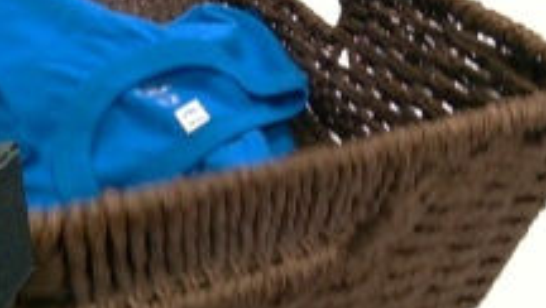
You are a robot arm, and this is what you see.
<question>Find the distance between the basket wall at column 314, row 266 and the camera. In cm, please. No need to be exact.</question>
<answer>17 cm.</answer>
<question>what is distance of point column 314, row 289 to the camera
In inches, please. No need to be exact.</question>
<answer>7 in.</answer>
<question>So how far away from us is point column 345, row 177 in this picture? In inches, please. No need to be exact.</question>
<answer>5 in.</answer>
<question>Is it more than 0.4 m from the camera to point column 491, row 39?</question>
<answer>No.</answer>
